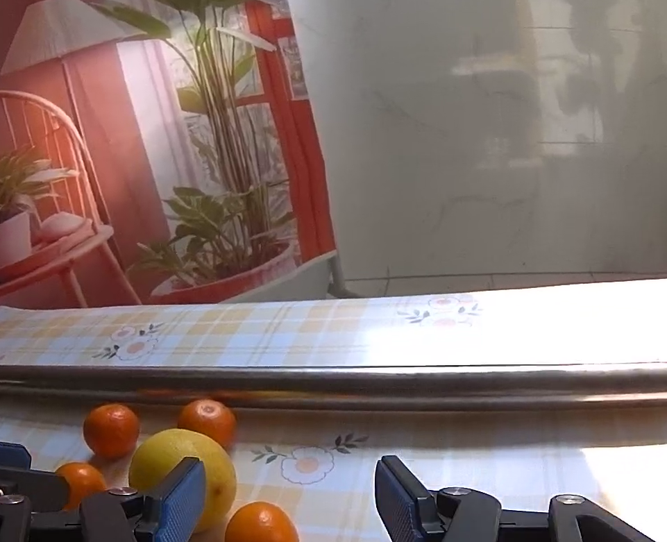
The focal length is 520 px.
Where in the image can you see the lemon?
[176, 461]

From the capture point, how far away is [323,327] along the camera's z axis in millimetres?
417

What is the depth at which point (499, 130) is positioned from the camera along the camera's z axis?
1249mm

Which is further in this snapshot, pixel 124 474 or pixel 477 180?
pixel 477 180

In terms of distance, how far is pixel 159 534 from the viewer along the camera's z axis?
0.09 m

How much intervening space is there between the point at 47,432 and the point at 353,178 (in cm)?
112.7

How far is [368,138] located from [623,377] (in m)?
1.13

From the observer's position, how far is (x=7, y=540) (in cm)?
6.2

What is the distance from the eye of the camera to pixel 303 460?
0.934 ft

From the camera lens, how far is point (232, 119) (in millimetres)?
1030

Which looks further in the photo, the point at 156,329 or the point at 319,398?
the point at 156,329

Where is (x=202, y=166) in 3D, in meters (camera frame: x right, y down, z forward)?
(-0.263, -0.219, 1.024)

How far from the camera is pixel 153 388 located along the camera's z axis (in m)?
0.34

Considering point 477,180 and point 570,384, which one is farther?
point 477,180

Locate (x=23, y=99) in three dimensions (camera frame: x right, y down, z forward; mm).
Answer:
(-546, -332, 783)

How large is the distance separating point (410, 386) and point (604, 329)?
0.17 metres

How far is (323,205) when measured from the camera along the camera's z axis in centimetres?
120.3

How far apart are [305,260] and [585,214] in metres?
0.77
